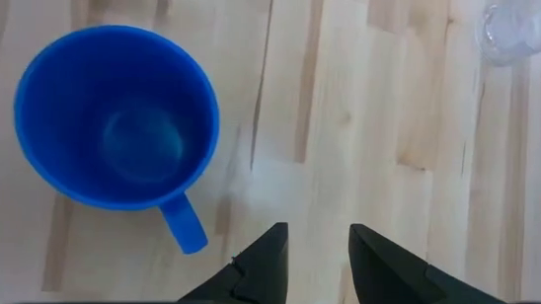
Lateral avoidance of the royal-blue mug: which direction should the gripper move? right
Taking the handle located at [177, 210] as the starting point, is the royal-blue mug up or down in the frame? up
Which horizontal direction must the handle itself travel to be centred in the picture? right
